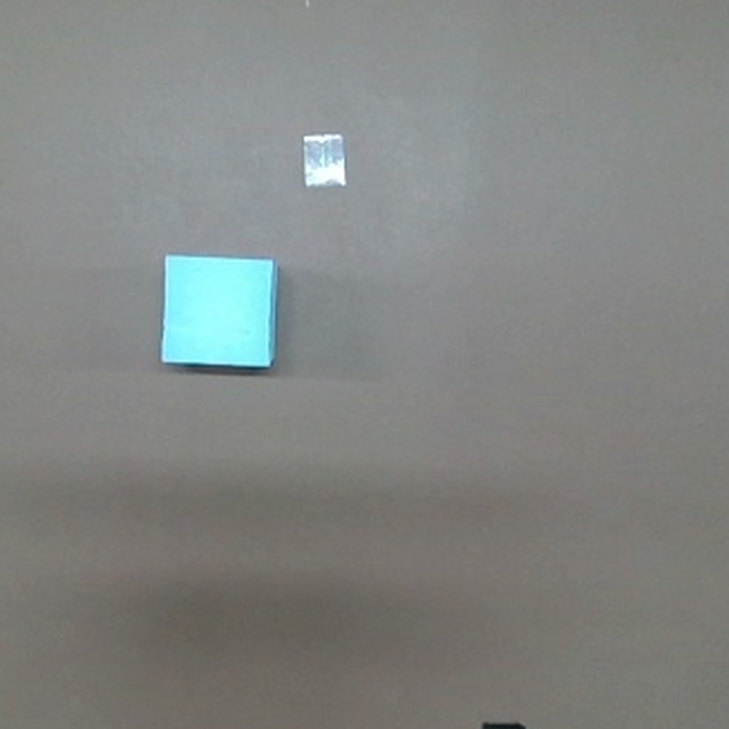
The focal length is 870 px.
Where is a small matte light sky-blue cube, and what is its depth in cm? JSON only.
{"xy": [218, 296], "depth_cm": 49.1}
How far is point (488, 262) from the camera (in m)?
0.541
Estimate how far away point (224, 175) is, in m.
0.538
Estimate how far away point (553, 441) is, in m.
0.553
